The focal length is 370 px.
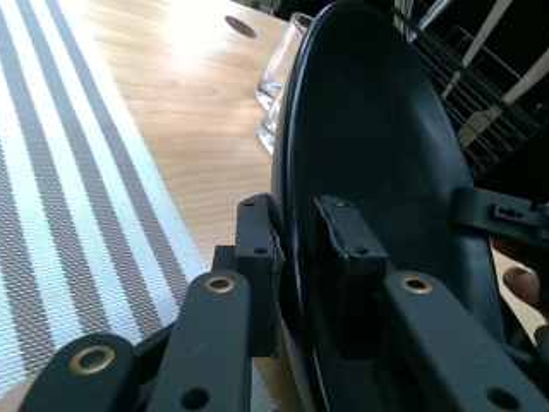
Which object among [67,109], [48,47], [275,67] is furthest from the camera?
[275,67]

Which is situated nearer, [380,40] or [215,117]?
[380,40]

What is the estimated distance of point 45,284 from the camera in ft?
0.51

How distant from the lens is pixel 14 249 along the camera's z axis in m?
0.16

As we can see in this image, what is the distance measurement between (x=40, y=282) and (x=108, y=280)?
0.094ft

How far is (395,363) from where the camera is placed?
7.0 cm

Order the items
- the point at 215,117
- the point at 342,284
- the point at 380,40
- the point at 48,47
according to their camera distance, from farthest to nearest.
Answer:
the point at 215,117
the point at 48,47
the point at 380,40
the point at 342,284

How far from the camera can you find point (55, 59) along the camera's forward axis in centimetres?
25.6

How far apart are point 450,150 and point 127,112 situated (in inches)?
8.62

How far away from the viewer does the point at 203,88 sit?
0.34m

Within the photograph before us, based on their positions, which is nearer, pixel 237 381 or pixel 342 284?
pixel 237 381

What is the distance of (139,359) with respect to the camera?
0.06 m

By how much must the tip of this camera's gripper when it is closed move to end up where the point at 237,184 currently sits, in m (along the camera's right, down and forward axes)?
(-0.033, -0.023, 0.162)

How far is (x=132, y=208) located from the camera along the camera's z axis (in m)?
0.21

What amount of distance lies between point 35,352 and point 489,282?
23.5 cm

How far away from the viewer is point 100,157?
0.721 feet

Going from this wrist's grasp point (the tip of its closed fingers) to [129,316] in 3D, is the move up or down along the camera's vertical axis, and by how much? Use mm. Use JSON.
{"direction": "down", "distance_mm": 43}

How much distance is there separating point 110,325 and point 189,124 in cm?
17.7

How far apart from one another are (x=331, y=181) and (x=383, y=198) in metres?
0.04

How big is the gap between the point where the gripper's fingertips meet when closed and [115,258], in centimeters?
11.0

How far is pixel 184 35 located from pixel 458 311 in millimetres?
408

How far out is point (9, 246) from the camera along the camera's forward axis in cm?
15.8

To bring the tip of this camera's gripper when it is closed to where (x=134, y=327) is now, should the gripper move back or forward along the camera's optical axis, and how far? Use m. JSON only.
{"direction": "forward", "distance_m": 0.052}

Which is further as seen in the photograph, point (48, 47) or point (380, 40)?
point (48, 47)

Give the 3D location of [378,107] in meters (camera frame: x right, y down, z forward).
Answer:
(0.060, -0.058, 0.220)

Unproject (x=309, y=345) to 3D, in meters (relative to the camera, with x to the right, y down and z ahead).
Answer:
(0.008, 0.030, 0.081)

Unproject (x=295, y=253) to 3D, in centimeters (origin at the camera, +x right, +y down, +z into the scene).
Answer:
(0.5, 1.1, 8.8)
